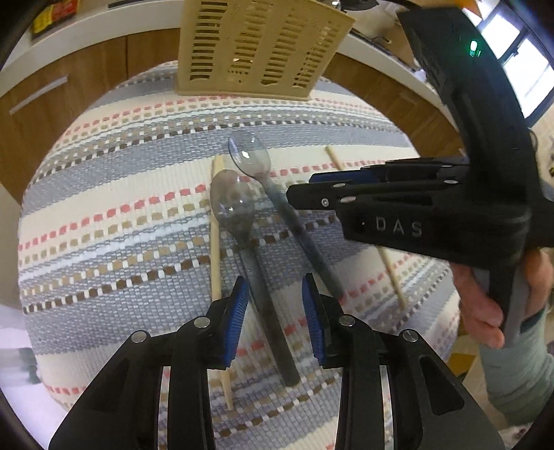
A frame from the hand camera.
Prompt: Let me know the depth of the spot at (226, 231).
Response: roughly 16 centimetres

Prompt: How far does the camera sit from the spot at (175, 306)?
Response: roughly 12 centimetres

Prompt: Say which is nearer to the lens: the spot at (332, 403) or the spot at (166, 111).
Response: the spot at (332, 403)

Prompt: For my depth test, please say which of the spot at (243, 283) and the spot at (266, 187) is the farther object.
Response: the spot at (266, 187)

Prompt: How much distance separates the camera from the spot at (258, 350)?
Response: roughly 13 centimetres

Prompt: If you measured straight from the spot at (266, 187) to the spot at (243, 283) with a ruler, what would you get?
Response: roughly 9 centimetres

